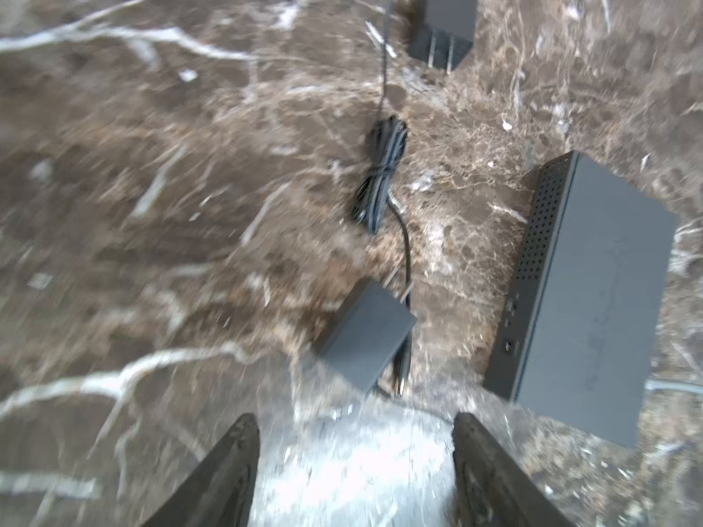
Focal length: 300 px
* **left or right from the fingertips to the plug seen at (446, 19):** right
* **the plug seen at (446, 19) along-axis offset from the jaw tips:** 15.6 centimetres
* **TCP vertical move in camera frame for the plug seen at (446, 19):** up
